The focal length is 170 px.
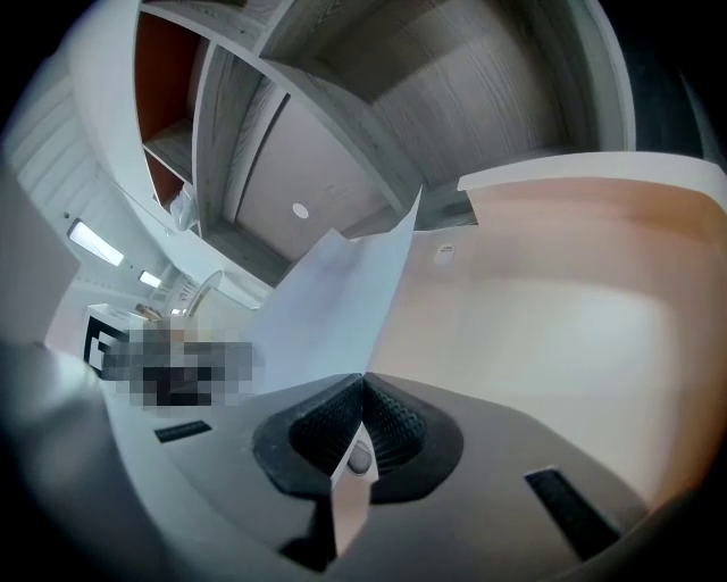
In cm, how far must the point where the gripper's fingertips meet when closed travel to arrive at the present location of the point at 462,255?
13.8

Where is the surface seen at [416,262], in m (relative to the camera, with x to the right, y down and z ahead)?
(0.059, -0.031, 0.178)

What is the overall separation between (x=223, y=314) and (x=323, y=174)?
45.67 inches

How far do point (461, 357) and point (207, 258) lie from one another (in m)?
1.971

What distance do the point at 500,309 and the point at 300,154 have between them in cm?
40.3

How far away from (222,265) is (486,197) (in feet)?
5.461

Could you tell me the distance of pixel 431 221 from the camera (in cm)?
20.0

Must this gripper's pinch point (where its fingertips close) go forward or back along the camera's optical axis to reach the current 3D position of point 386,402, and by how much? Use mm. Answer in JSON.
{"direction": "back", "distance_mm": 28}

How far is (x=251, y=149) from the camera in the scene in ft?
0.879

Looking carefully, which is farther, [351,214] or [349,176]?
[351,214]

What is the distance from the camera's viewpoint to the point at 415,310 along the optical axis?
0.488 ft

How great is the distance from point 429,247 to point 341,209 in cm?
27.6

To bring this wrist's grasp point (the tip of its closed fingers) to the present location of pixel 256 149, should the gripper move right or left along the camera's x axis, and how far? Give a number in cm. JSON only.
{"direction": "left", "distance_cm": 21.8}

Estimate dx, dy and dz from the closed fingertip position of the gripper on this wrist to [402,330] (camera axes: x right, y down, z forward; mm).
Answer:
(43, -18, 40)

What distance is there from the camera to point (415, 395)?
0.246 feet

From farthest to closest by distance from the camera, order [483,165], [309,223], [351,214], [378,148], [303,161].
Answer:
[309,223] > [351,214] > [303,161] > [483,165] > [378,148]

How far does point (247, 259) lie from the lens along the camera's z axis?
22.85 inches

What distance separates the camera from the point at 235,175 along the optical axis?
1.106ft

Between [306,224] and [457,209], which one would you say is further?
[306,224]

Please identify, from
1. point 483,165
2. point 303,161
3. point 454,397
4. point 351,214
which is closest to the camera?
point 454,397

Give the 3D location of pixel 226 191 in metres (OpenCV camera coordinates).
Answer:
(-0.406, -0.298, 0.392)

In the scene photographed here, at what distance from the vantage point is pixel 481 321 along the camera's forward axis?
0.107 m

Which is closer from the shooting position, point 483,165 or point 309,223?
point 483,165

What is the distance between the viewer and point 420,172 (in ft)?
0.801

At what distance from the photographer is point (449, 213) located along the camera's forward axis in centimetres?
18.9

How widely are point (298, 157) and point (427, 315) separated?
37.8cm

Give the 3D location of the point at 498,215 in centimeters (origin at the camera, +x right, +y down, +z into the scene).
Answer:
(12.4, -6.8, 12.3)
